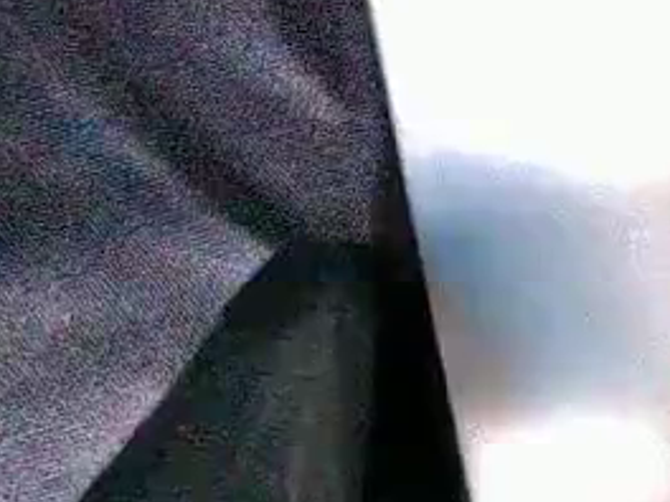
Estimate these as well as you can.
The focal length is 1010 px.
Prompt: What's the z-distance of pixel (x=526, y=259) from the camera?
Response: 9.0 cm

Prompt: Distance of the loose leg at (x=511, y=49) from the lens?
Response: 9.3 cm

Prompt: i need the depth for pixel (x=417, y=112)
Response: 9.4 cm

